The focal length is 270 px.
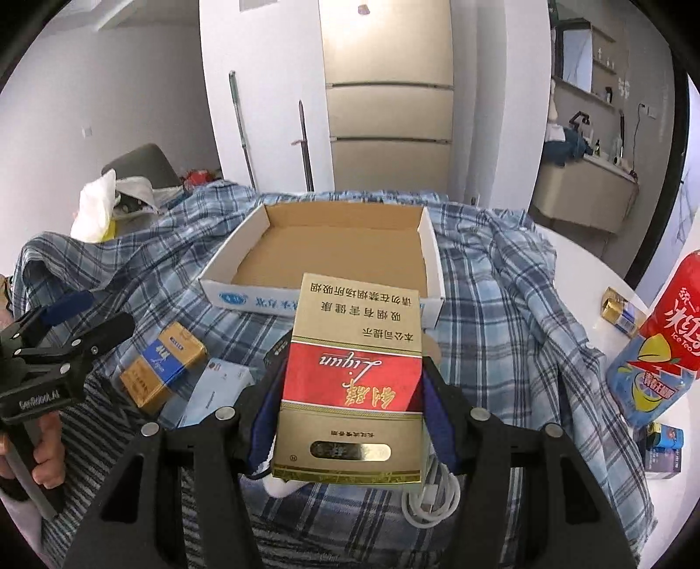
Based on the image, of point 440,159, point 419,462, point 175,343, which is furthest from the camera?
point 440,159

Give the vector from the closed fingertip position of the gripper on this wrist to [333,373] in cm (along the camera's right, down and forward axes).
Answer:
(-0.7, -0.6, -3.3)

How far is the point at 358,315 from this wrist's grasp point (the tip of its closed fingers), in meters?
0.033

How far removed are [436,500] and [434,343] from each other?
11.7 cm

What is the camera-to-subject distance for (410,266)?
1.030 ft

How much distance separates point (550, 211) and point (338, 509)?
157.7 centimetres

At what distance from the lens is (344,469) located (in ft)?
0.267

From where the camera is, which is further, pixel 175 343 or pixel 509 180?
pixel 509 180

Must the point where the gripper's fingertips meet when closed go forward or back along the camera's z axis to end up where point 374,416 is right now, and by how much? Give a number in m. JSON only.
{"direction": "back", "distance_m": 0.038}

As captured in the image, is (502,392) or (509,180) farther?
(509,180)

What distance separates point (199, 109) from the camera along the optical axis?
2.423m

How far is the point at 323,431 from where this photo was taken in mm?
87

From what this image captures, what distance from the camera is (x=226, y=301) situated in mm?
259

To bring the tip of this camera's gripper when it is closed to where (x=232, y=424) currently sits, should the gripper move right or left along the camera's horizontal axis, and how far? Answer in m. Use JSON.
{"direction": "left", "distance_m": 0.036}

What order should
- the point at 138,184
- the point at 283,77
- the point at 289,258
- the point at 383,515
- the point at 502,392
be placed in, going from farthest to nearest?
the point at 283,77 → the point at 138,184 → the point at 289,258 → the point at 502,392 → the point at 383,515

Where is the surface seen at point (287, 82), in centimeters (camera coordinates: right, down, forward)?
(-36.7, -124.8, 121.6)

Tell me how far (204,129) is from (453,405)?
12.634ft

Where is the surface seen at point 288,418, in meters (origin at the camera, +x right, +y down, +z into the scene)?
(-0.022, 0.045, 0.088)

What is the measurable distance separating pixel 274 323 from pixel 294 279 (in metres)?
0.063

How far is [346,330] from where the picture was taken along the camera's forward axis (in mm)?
106

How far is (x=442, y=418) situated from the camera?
76 millimetres

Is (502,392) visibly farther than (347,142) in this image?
No

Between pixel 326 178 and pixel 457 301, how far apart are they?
1592 millimetres

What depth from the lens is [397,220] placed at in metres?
0.365

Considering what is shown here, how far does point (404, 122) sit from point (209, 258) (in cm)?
96.1

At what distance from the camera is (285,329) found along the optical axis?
0.253 m

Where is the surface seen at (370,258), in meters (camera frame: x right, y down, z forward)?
(0.026, -0.041, 0.328)
